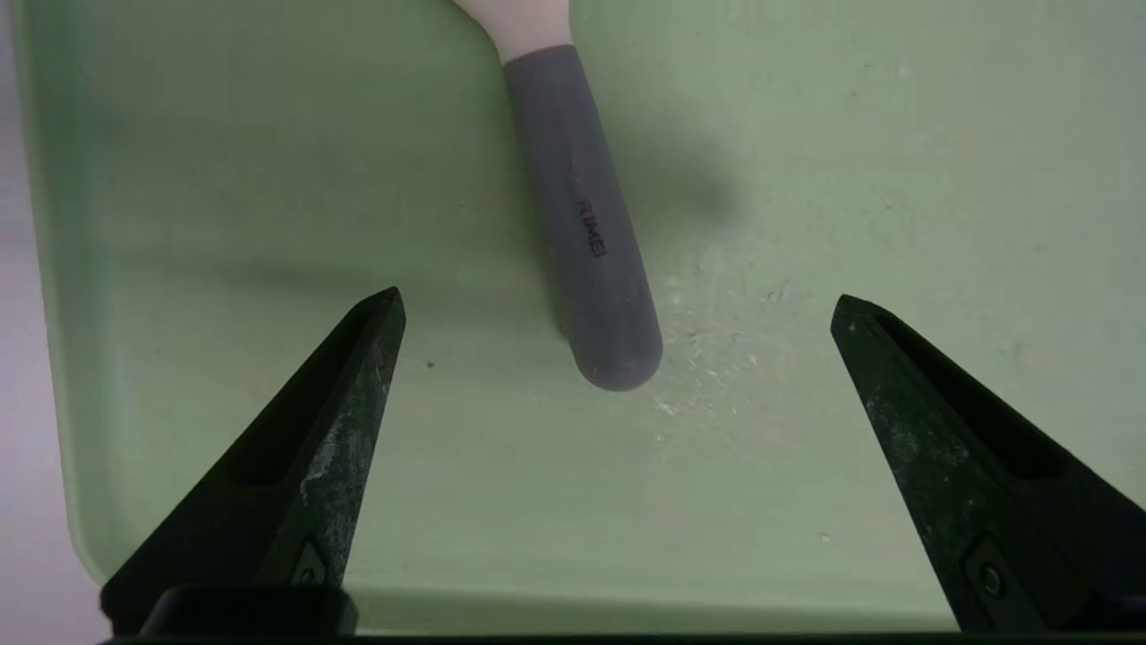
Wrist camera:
For the grey handle, is its width over 0.041 meters? No.
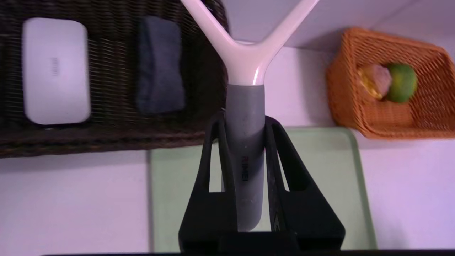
For the dark grey cloth at (160, 97), is its width over 0.02 meters? Yes.
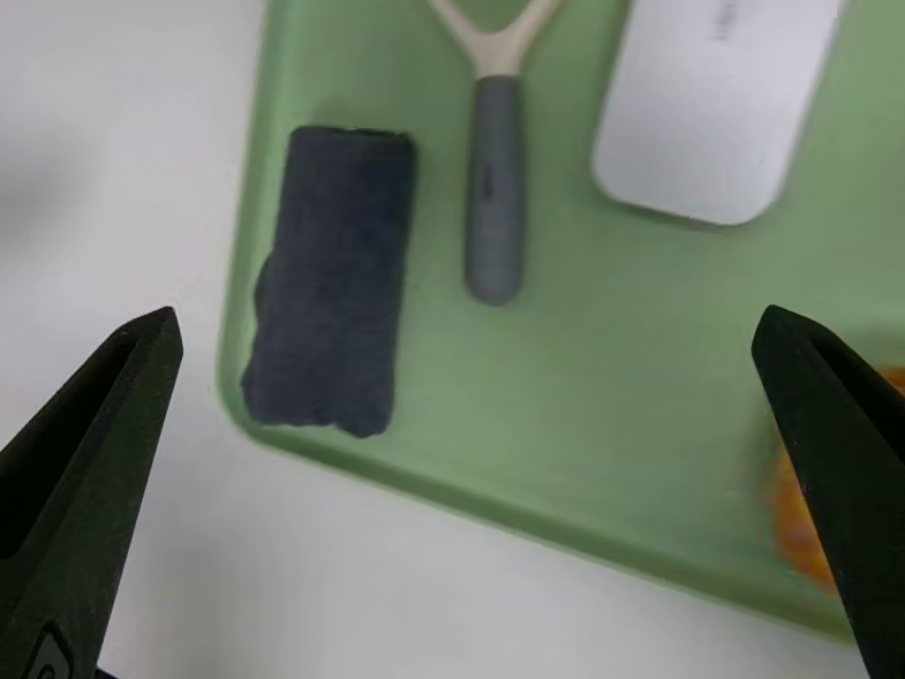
For the dark grey towel at (330, 287), is its width over 0.04 meters? Yes.
